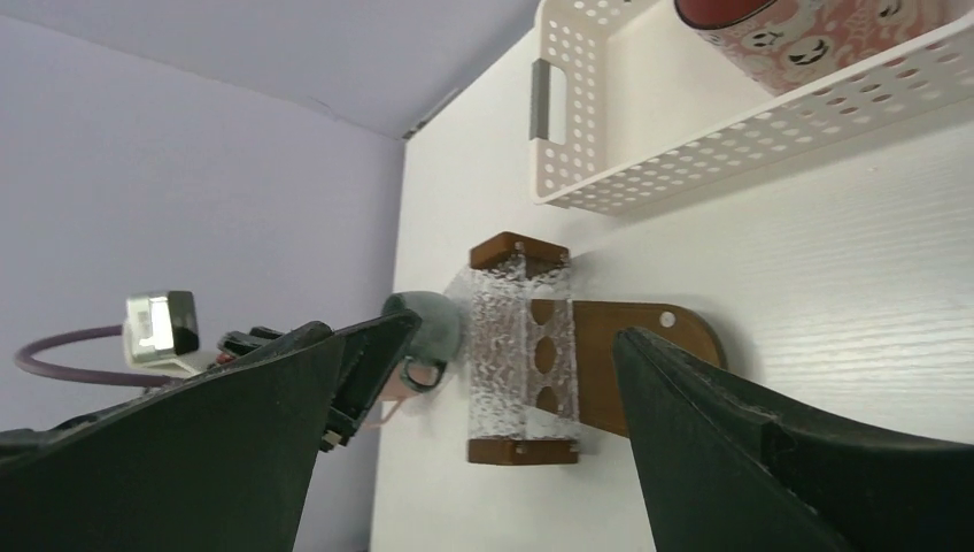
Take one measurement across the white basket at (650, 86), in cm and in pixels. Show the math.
True span ≈ 27.3 cm
Edges: (533, 107), (938, 107)
Span in the image = 938 − 533 = 405 px
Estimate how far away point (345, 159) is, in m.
0.910
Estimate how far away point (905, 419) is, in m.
0.254
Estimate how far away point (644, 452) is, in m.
0.122
